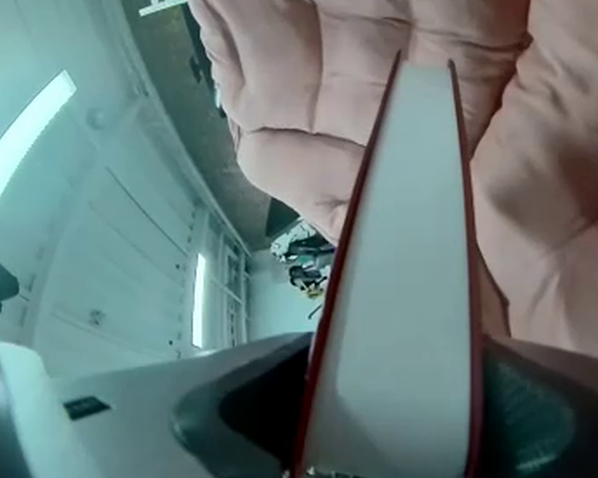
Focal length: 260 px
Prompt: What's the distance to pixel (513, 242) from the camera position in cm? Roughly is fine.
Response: ~23 cm.

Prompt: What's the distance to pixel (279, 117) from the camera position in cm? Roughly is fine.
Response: ~46 cm.

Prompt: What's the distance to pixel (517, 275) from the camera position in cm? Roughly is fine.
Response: ~23 cm.

